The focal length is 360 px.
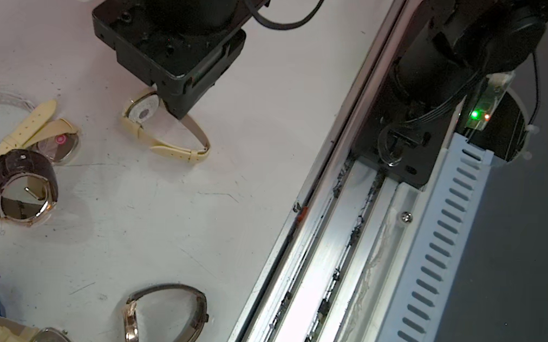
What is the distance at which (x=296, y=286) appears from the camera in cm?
29.8

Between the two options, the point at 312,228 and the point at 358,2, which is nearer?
the point at 312,228

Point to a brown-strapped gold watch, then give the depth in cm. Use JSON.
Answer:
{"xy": [163, 329], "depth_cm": 26.0}

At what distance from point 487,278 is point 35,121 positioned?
0.380m

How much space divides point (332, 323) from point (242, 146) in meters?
0.158

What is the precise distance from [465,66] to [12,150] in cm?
34.4

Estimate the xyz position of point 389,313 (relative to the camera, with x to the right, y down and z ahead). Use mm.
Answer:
(87, 106, 301)

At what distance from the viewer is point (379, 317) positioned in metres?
0.298

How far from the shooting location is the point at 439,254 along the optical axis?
1.083 ft

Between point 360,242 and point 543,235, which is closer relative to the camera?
point 360,242

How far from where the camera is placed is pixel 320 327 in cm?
28.8

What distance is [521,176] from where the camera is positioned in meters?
0.378

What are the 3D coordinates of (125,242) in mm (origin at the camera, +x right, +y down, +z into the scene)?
(-122, 55, 279)

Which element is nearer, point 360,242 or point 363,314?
point 363,314

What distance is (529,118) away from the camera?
406 millimetres

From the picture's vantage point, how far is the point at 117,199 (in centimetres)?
29.0

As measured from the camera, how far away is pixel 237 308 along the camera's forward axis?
0.280m

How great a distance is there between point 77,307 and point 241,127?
20.3 cm
